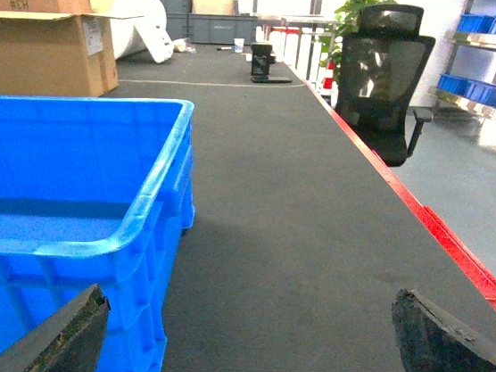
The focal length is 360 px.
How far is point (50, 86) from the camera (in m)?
1.101
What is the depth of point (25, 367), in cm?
6.9
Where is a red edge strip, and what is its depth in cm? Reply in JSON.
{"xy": [437, 235], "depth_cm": 52.5}
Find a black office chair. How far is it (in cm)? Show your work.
Location: (384, 71)
Opposite edges: (338, 75), (416, 88)
Size in the image = √((416 - 338)² + (88 - 75)²) = 79 px
Actual size ≈ 42.8 cm
Distance = focal length × actual size / size in the image = 360 × 42.8 / 79 = 195.0 cm
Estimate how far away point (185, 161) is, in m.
0.400
